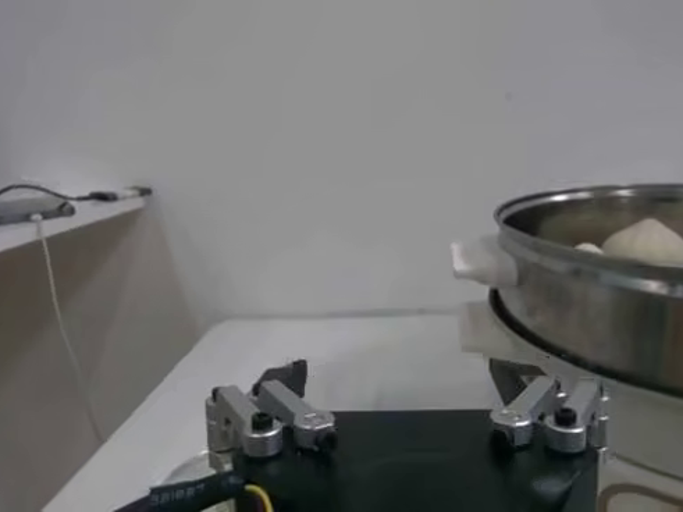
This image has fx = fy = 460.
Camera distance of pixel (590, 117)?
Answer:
607 mm
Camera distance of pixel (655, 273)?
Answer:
219 mm
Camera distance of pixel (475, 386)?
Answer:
515 mm
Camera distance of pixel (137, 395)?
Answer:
842 mm
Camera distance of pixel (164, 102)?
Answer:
694 mm
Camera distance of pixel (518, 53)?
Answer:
600 mm
